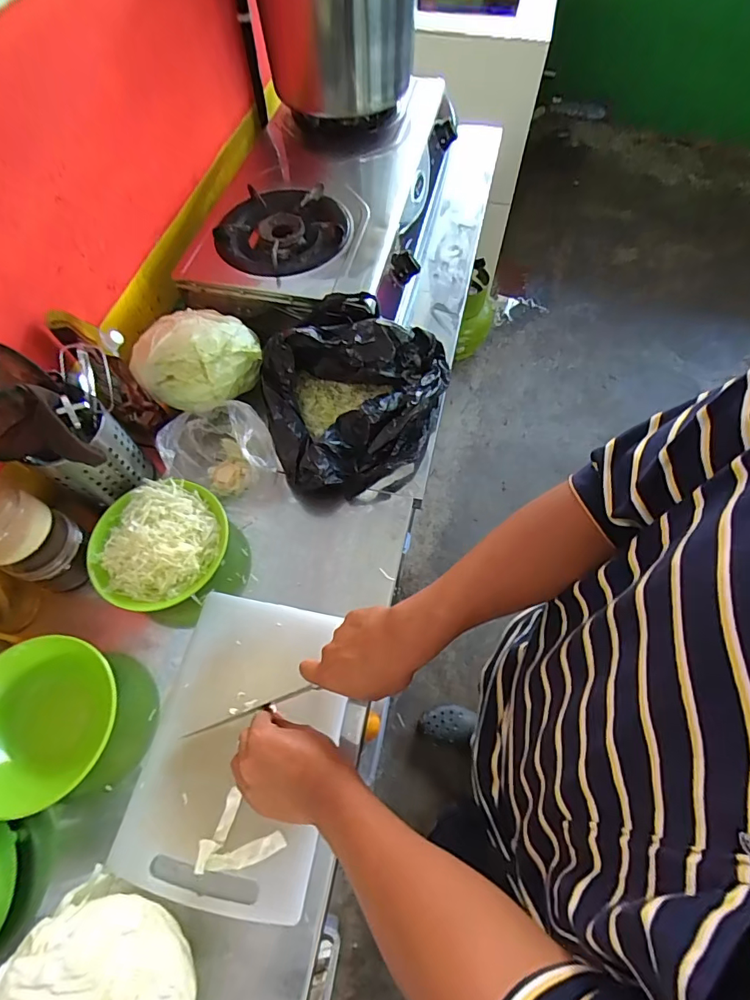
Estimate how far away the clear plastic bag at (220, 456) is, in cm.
65.2
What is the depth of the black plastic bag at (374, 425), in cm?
67.1
